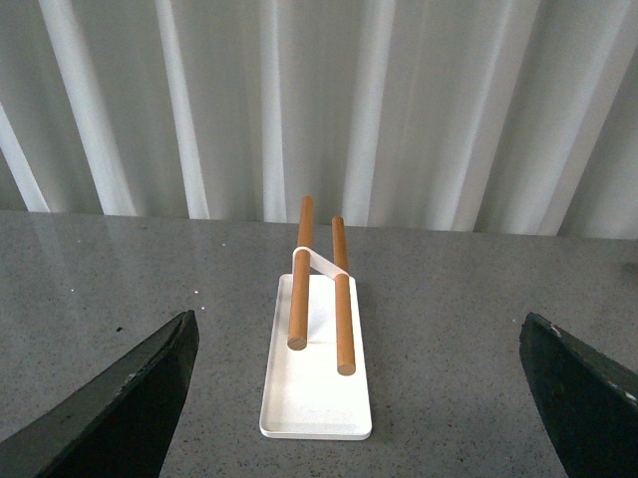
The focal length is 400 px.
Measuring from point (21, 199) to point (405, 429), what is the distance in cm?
79.4

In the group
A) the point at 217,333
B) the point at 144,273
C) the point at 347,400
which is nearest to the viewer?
the point at 347,400

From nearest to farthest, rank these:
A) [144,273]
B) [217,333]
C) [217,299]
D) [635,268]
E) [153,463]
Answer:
[153,463] → [217,333] → [217,299] → [144,273] → [635,268]

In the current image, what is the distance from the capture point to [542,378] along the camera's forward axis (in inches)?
3.57

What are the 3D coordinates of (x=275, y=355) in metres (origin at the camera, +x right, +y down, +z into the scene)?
(-0.050, 0.126, 0.456)

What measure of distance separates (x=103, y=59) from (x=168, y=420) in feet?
2.192

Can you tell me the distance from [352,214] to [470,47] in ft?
1.056

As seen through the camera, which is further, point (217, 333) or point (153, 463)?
point (217, 333)

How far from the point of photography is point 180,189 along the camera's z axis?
0.750 metres

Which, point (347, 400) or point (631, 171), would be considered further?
point (631, 171)

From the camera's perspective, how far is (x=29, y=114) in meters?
0.650

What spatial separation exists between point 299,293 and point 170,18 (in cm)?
44.1

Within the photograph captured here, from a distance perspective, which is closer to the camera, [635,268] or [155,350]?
[155,350]

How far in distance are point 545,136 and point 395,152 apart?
24.3 centimetres

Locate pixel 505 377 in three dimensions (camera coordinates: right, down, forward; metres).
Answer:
(0.210, 0.149, 0.443)

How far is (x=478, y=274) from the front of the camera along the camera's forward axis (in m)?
0.618

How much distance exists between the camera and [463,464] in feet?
1.165

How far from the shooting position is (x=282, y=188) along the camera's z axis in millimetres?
700

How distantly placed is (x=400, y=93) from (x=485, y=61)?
0.416 feet

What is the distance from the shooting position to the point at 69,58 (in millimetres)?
578

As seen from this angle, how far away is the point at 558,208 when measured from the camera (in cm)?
71.0

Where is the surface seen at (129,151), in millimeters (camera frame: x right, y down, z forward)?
(-327, -161, 680)

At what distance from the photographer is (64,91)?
2.128 ft
